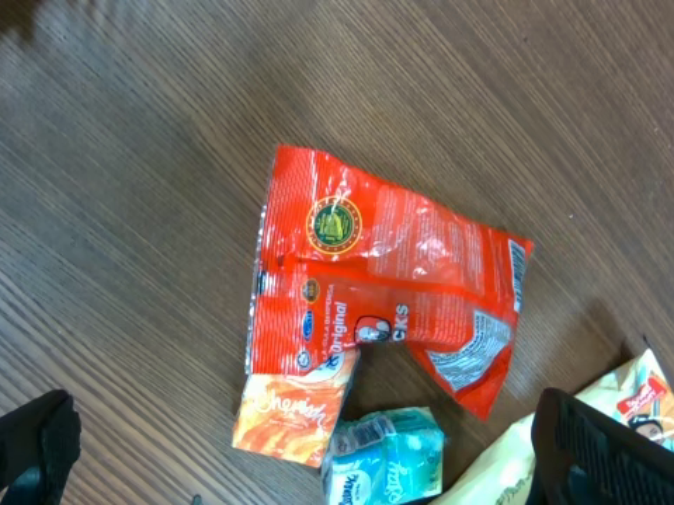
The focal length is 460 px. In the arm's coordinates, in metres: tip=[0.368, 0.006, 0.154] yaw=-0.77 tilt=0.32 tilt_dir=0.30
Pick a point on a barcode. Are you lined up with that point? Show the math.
Barcode: at (461, 365)
Spot straight below the gripper: (262, 273)
Error right in the picture ≈ 0.096 m
Error up in the picture ≈ -0.042 m
Picture right, in the arm's axes = (cos(yaw), sin(yaw)) = (cos(-0.77), sin(-0.77)) = (0.718, -0.696)
Picture up, in the arm's axes = (-sin(yaw), cos(yaw)) = (0.696, 0.718)
Move = error right × picture right + error up × picture up = 0.096 × (0.718, -0.696) + (-0.042) × (0.696, 0.718) = (0.040, -0.097) m
Target = tip + move = (0.368, 0.006) + (0.040, -0.097) = (0.408, -0.091) m
Distance to move = √(0.040² + (-0.097)²) = 0.105 m
Lined up (within 0.02 m)? 0.105 ≥ 0.02, so no
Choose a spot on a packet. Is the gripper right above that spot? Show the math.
Packet: at (382, 271)
Spot straight below the gripper: (262, 273)
Error right in the picture ≈ 0.057 m
Error up in the picture ≈ 0.003 m
Picture right, in the arm's axes = (cos(yaw), sin(yaw)) = (cos(-0.77), sin(-0.77)) = (0.718, -0.696)
Picture up, in the arm's axes = (-sin(yaw), cos(yaw)) = (0.696, 0.718)
Move = error right × picture right + error up × picture up = 0.057 × (0.718, -0.696) + 0.003 × (0.696, 0.718) = (0.043, -0.038) m
Target = tip + move = (0.368, 0.006) + (0.043, -0.038) = (0.411, -0.032) m
Distance to move = √(0.043² + (-0.038)²) = 0.057 m
Lined up (within 0.02 m)? 0.057 ≥ 0.02, so no
